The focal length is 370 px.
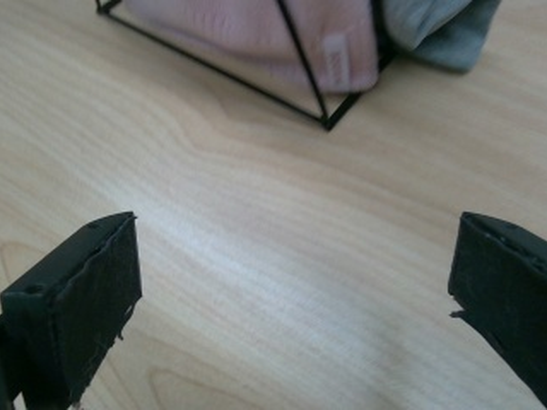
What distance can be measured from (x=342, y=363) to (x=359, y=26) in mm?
141

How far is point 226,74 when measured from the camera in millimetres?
215

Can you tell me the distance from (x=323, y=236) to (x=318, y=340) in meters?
0.04

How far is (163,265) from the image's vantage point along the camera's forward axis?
6.29 inches

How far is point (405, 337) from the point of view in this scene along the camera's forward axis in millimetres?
139

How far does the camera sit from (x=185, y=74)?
0.715 ft

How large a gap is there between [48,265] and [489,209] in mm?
166

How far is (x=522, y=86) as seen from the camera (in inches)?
7.68

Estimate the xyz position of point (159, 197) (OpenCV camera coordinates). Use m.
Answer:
(-0.055, -0.004, 0.177)

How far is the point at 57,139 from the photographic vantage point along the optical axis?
0.20 meters

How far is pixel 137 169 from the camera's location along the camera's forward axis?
0.610 feet

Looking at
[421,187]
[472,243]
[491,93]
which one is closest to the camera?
[472,243]

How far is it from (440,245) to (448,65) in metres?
0.10

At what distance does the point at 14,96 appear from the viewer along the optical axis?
220 millimetres

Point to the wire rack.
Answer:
(303, 72)

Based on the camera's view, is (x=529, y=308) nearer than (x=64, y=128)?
Yes

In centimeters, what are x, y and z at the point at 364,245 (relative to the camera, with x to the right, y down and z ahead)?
(3.8, 1.7, 15.8)

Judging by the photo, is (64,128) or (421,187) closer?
(421,187)
